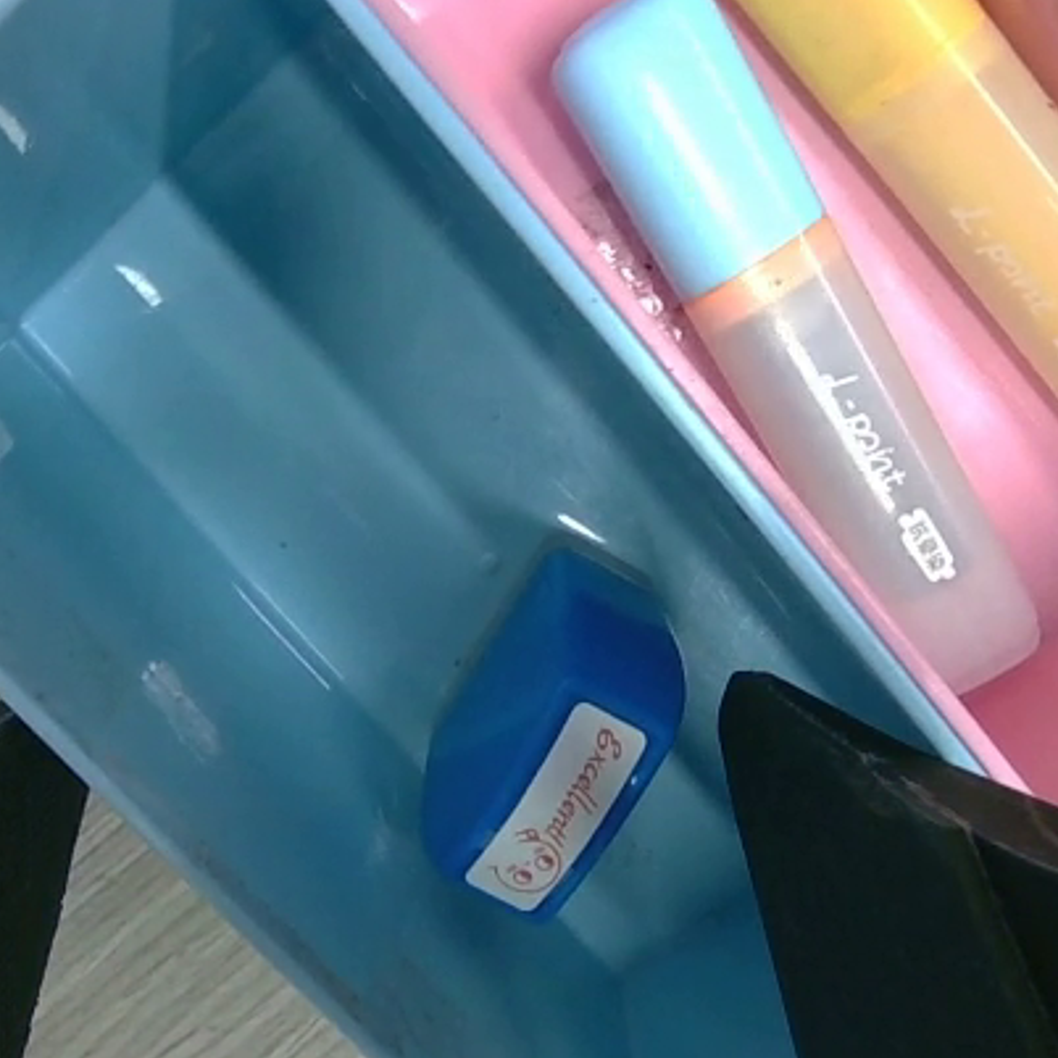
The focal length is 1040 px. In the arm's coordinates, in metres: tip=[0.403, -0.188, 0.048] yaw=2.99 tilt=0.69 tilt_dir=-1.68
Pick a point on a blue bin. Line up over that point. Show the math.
Blue bin: pixel (169, 346)
Where the gripper would land: (429, 635)
Error right in the picture ≈ -0.042 m
Error up in the picture ≈ 0.048 m
Picture right, in the arm's axes = (cos(yaw), sin(yaw)) = (cos(2.99), sin(2.99)) = (-0.989, 0.151)
Picture up, in the arm's axes = (-sin(yaw), cos(yaw)) = (-0.151, -0.989)
Move = error right · picture right + error up · picture up = -0.042 · (-0.989, 0.151) + 0.048 · (-0.151, -0.989) = (0.034, -0.054) m
Target = tip + move = (0.403, -0.188) + (0.034, -0.054) = (0.437, -0.242) m
Distance to move = √(0.034² + (-0.054)²) = 0.064 m
Lined up before the move (within 0.02 m)? 0.064 ≥ 0.02, so no
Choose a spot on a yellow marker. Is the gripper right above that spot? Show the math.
Yellow marker: pixel (859, 3)
Where the gripper would land: (429, 635)
Error right in the picture ≈ 0.059 m
Error up in the picture ≈ 0.093 m
Picture right, in the arm's axes = (cos(yaw), sin(yaw)) = (cos(2.99), sin(2.99)) = (-0.989, 0.151)
Picture up, in the arm's axes = (-sin(yaw), cos(yaw)) = (-0.151, -0.989)
Move = error right · picture right + error up · picture up = 0.059 · (-0.989, 0.151) + 0.093 · (-0.151, -0.989) = (-0.072, -0.083) m
Target = tip + move = (0.403, -0.188) + (-0.072, -0.083) = (0.331, -0.271) m
Distance to move = √((-0.072)² + (-0.083)²) = 0.110 m
Lined up (within 0.02 m)? 0.110 ≥ 0.02, so no
